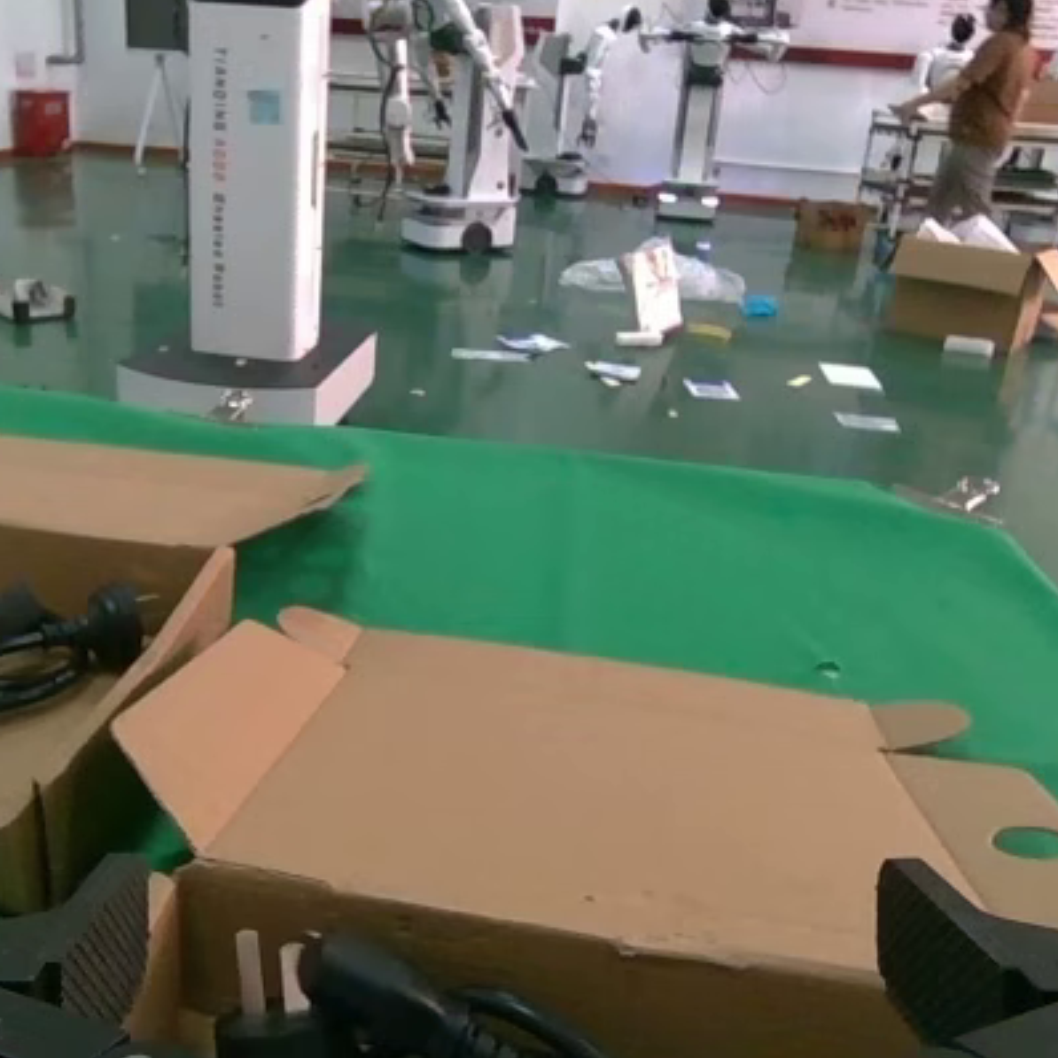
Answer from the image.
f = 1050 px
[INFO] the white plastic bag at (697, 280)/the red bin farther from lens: the red bin
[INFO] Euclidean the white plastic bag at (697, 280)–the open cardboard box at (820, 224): 168 cm
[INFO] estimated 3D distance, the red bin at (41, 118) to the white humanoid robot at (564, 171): 338 cm
